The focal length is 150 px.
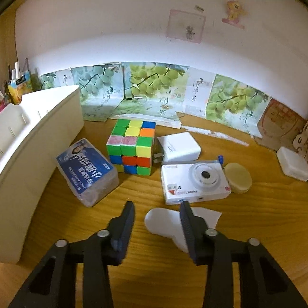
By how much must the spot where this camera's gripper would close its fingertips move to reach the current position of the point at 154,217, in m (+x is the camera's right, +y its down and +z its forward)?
(-0.004, 0.023, 0.028)

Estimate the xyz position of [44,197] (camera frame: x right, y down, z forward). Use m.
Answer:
(-0.162, 0.059, 0.164)

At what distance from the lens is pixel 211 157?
0.236 meters

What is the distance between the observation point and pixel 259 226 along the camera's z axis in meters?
0.152

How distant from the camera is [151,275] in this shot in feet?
0.376

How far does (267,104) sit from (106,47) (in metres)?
0.409

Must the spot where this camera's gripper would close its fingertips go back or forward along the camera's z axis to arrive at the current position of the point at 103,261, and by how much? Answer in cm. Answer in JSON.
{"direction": "back", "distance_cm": 7.1}

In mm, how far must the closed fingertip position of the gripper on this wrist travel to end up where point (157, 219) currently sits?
37

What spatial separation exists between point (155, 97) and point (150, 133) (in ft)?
0.662

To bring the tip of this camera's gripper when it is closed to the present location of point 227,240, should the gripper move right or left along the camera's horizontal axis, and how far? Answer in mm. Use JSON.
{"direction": "right", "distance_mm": 35}

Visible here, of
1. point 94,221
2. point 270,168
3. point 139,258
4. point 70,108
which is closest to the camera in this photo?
point 139,258

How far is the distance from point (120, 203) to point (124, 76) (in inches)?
11.35

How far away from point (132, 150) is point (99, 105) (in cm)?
23.2

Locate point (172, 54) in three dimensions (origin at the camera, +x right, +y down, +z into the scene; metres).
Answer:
(0.038, -0.213, 0.260)

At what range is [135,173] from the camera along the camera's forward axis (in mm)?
200

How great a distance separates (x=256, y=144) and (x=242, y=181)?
0.151m

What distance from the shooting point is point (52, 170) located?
0.613 ft

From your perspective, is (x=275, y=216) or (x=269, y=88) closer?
(x=275, y=216)

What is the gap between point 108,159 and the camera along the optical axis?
8.62 inches

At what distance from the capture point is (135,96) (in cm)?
35.1

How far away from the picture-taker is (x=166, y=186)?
0.561 ft

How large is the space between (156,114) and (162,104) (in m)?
0.050

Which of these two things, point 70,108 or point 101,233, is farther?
point 70,108

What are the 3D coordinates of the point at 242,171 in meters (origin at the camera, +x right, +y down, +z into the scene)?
(0.140, 0.025, 0.199)

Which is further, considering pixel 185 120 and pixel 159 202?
pixel 185 120

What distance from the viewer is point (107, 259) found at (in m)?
0.060

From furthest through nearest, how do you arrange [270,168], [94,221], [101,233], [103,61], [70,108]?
[103,61], [270,168], [70,108], [94,221], [101,233]
